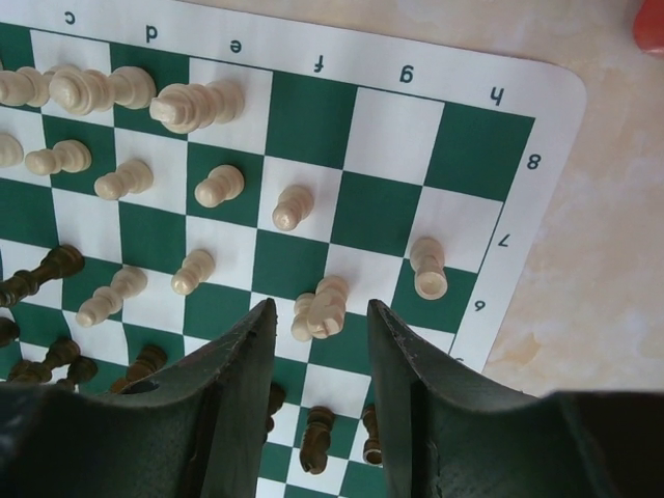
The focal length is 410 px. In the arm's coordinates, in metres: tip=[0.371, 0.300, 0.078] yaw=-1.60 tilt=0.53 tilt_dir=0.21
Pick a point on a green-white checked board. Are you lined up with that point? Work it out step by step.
Green-white checked board: pixel (413, 139)
Going straight down, the gripper lands at: (339, 251)
Offset right in the picture ~ 0.032 m
Offset up in the picture ~ 0.055 m
Picture right, in the arm's axes = (cos(yaw), sin(yaw)) = (cos(-1.60), sin(-1.60)) = (-0.029, -1.000)
Picture up, in the arm's axes = (-sin(yaw), cos(yaw)) = (1.000, -0.029)
Move = offset right * picture right + offset up * picture up = 0.032 * (-0.029, -1.000) + 0.055 * (1.000, -0.029) = (0.054, -0.034) m
Target = tip + move = (0.371, 0.300) + (0.054, -0.034) = (0.425, 0.266) m
Length of the move = sqrt(0.054**2 + (-0.034)**2) = 0.064 m
Lined up (within 0.02 m)? 0.064 >= 0.02, so no
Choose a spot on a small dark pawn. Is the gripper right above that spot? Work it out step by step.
Small dark pawn: pixel (81, 370)
Going straight down, the gripper lands at: (339, 251)
Offset right in the picture ~ -0.159 m
Offset up in the picture ~ -0.087 m
Picture right, in the arm's axes = (cos(yaw), sin(yaw)) = (cos(-1.60), sin(-1.60)) = (-0.029, -1.000)
Picture up, in the arm's axes = (-sin(yaw), cos(yaw)) = (1.000, -0.029)
Move = offset right * picture right + offset up * picture up = -0.159 * (-0.029, -1.000) + (-0.087) * (1.000, -0.029) = (-0.082, 0.162) m
Target = tip + move = (0.371, 0.300) + (-0.082, 0.162) = (0.289, 0.462) m
Length of the move = sqrt((-0.082)**2 + 0.162**2) = 0.182 m
Lined up (within 0.02 m)? 0.182 >= 0.02, so no
